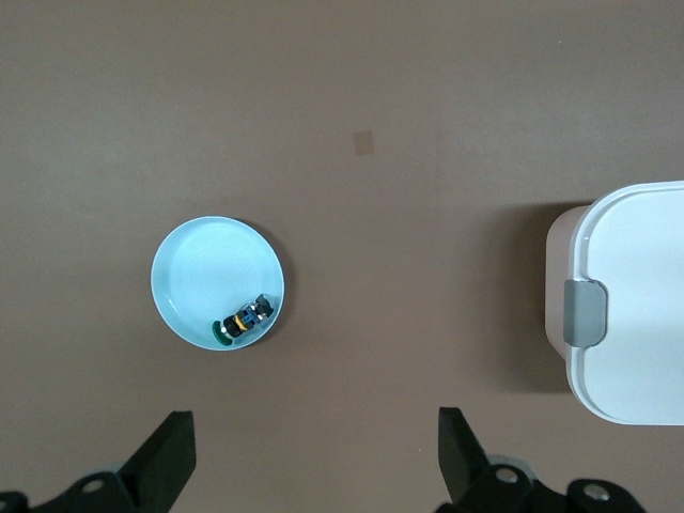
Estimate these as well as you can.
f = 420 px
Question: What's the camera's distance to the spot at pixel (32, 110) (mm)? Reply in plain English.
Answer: The camera is separated from the spot at pixel (32, 110) by 559 mm.

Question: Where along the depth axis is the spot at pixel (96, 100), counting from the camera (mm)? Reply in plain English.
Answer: The distance between the lens and the spot at pixel (96, 100) is 550 mm.

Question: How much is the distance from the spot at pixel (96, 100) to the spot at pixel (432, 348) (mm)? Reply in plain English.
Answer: The spot at pixel (432, 348) lies at a distance from the spot at pixel (96, 100) of about 562 mm.

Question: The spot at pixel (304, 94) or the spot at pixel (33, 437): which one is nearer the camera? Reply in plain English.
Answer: The spot at pixel (304, 94) and the spot at pixel (33, 437) differ in depth, and the closer of them is the spot at pixel (304, 94).

